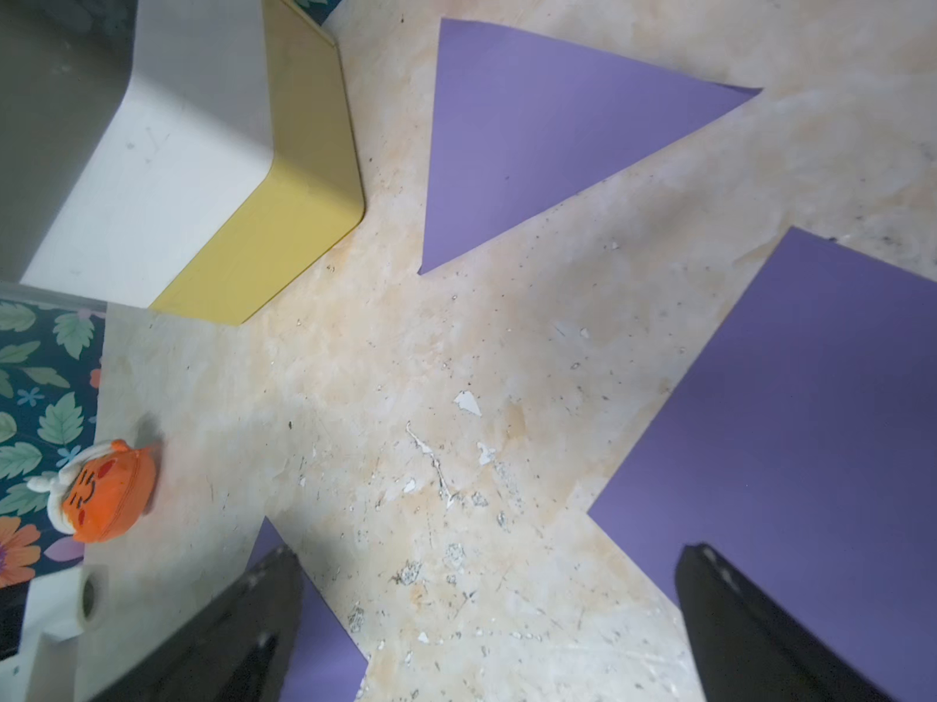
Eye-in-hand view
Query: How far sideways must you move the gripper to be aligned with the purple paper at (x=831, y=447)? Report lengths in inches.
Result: 5.0 in right
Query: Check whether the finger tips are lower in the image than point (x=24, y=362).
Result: yes
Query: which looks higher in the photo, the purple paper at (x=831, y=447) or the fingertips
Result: the purple paper at (x=831, y=447)
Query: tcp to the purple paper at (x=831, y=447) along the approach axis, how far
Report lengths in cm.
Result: 5.0 cm
